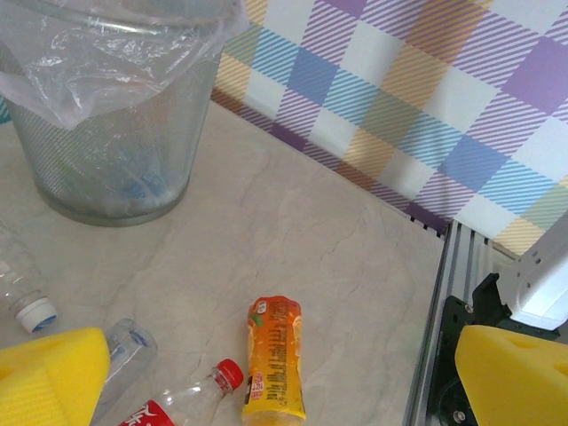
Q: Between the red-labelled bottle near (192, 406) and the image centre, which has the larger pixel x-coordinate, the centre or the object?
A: the centre
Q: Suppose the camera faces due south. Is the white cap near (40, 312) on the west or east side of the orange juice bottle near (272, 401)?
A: east
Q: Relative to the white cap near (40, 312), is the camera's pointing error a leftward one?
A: no
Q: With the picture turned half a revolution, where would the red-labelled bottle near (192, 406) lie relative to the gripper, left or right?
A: right
